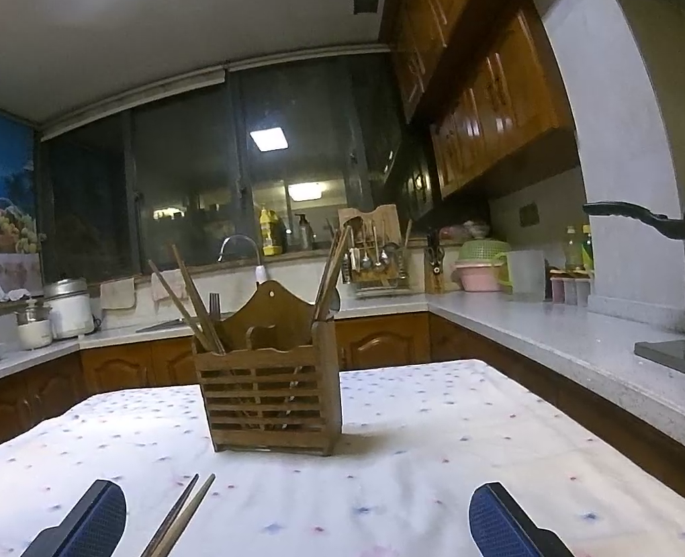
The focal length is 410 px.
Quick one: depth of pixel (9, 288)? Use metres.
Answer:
~1.741 m
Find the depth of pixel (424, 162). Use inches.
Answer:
~85.9 in
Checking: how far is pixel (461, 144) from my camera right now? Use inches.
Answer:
~64.2 in
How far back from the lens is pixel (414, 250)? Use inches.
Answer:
~74.9 in
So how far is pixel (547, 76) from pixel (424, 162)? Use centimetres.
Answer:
~131.2 cm
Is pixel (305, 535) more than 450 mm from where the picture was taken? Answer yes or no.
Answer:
no
